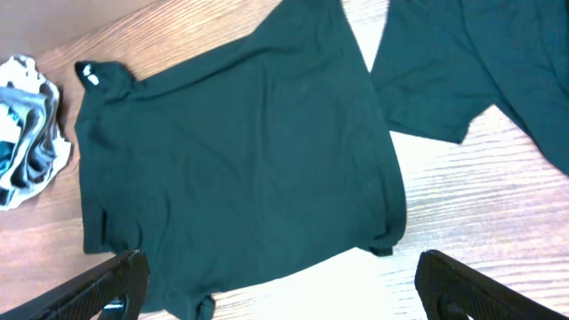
Quick one: depth of point (268, 267)?
1) 0.908 m
2) 0.458 m
Answer: 2
Quick one: depth of point (515, 64)?
1) 1.339 m
2) 0.699 m
3) 0.365 m
Answer: 3
Quick one: depth of point (271, 36)?
1) 0.790 m
2) 0.461 m
Answer: 2
Quick one: depth of point (475, 16)?
1) 0.819 m
2) 0.380 m
Answer: 2
Quick one: depth of point (302, 167)?
1) 0.452 m
2) 0.994 m
Answer: 1
Quick one: depth of point (555, 287)?
1) 0.354 m
2) 0.987 m
3) 0.591 m
4) 1.650 m
Answer: 1
Give the depth of point (430, 49) relative to the camera.
1) 1.696 m
2) 0.398 m
3) 0.193 m
4) 0.821 m
Answer: 2
Q: distance between point (515, 64) and point (271, 36)?
1) 0.338 m
2) 0.159 m
Answer: 1
